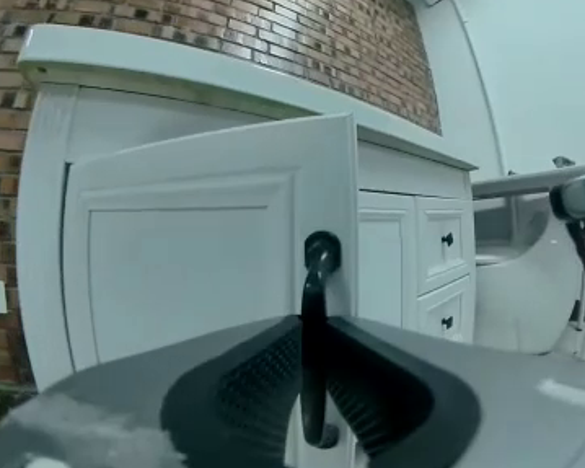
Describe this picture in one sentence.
A gripper with dark, ribbed fingers is at the black handle of a partly open white cabinet door, with a brick wall behind and more drawers to the right.
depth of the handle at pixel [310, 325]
Approximately 11.0 cm.
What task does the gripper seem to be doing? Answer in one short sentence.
It seems to be opening or closing a cabinet door by its handle.
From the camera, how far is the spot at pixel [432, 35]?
Approximately 134.2 cm.
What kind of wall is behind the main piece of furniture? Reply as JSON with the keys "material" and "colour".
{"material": "brick", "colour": "brown"}
